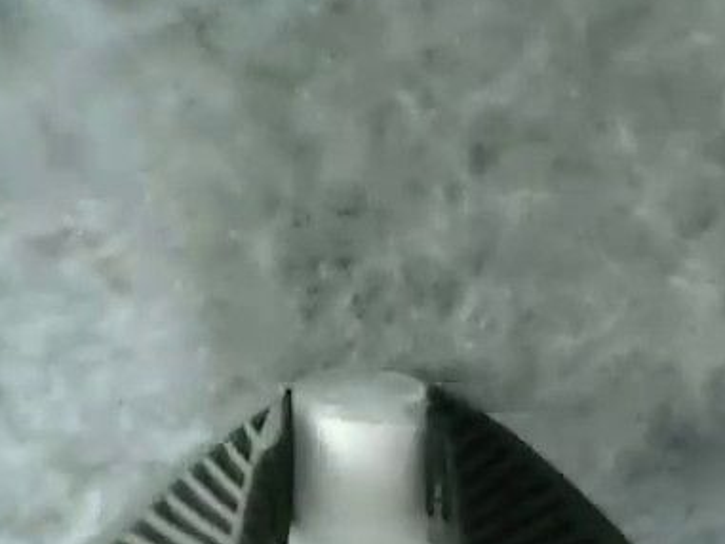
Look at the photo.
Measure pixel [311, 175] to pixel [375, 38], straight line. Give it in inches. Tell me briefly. 0.8 inches or so.
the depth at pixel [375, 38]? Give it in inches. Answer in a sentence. It's 4.6 inches away.
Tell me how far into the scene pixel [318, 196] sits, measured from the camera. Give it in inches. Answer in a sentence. The depth is 4.8 inches.
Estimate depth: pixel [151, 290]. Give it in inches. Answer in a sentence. The camera is 4.9 inches from pixel [151, 290].
